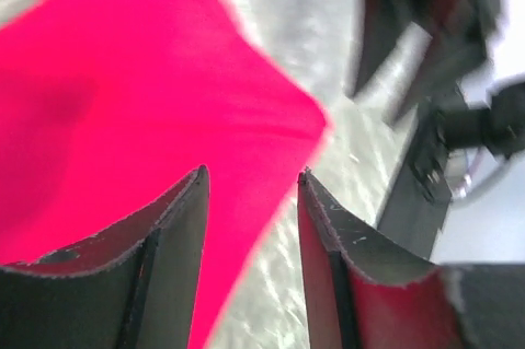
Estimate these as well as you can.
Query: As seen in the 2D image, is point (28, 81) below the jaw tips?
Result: No.
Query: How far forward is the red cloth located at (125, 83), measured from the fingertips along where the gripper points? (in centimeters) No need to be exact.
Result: About 11 centimeters along the axis.
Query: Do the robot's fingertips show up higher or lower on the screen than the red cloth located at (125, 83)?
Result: The robot's fingertips are lower in the frame.
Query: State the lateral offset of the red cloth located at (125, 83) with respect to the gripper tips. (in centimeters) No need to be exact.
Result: 8 centimeters left or so.
